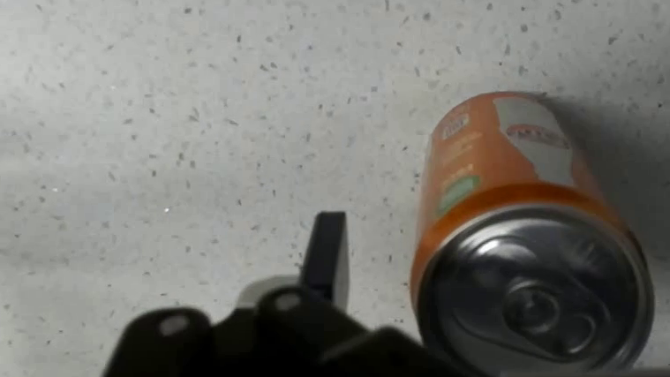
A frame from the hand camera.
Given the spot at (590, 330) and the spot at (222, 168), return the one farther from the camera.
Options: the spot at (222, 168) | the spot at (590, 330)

the spot at (222, 168)

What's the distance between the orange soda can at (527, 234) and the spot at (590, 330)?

0.026 m

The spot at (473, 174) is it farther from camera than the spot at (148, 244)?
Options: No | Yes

No

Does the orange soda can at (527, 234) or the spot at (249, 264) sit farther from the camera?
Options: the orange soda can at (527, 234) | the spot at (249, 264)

the spot at (249, 264)

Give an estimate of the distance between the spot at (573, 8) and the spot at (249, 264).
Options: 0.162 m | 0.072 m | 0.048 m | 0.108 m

0.162 m

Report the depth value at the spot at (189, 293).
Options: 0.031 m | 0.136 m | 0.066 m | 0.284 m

0.284 m

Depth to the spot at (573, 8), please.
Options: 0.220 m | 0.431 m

0.220 m

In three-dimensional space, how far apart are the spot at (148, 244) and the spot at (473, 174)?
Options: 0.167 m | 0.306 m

0.167 m

